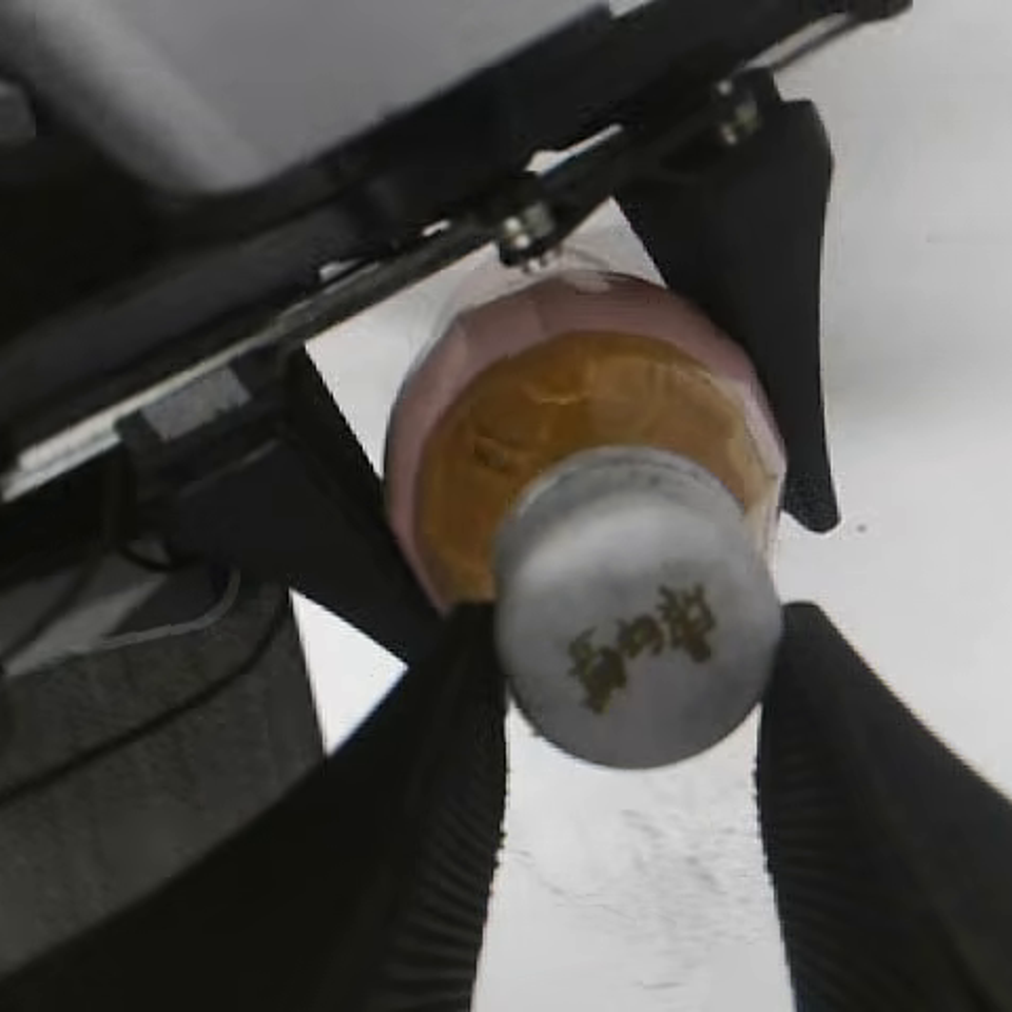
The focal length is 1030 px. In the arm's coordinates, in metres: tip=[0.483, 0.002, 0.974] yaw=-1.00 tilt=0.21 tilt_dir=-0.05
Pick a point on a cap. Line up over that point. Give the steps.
Cap: pixel (637, 608)
Going straight down, the gripper lands at: (638, 684)
Error right in the image ≈ -0.003 m
Error up in the image ≈ 0.017 m
Image right, in the arm's axes = (cos(yaw), sin(yaw)) = (cos(-1.00), sin(-1.00)) = (0.540, -0.841)
Image up, in the arm's axes = (-sin(yaw), cos(yaw)) = (0.841, 0.540)
Move = error right × image right + error up × image up = -0.003 × (0.540, -0.841) + 0.017 × (0.841, 0.540) = (0.013, 0.012) m
Target = tip + move = (0.483, 0.002) + (0.013, 0.012) = (0.496, 0.014) m
Length of the move = √(0.013² + 0.012²) = 0.018 m
Lined up already (within 0.02 m)? 0.018 < 0.02, so yes
